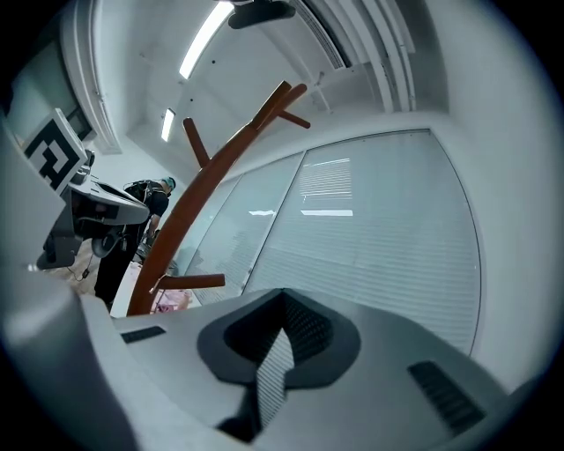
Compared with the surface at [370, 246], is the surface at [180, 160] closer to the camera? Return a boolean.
false

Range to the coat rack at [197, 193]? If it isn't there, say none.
0.147 metres or so.

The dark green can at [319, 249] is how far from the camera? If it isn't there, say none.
none

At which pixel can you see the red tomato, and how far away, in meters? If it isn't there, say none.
none

